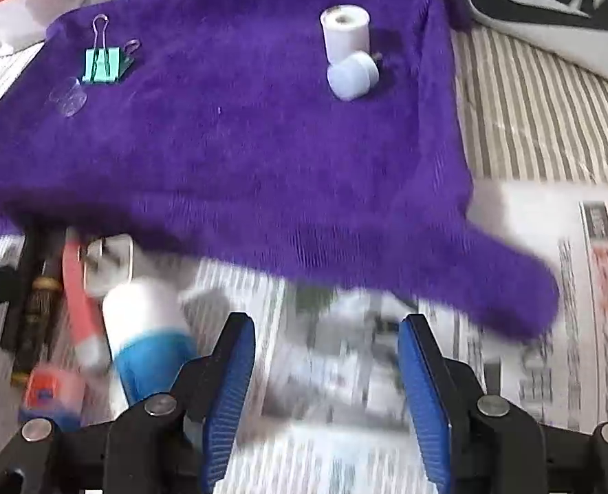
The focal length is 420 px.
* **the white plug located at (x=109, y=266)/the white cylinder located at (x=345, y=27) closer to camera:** The white plug.
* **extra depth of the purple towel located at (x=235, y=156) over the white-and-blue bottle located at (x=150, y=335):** 73 millimetres.
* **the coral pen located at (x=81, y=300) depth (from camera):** 191 millimetres.
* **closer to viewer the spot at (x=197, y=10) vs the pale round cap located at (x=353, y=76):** The pale round cap located at (x=353, y=76).
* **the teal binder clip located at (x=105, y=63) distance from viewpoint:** 282 millimetres.
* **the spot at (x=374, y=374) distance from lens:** 165 millimetres.
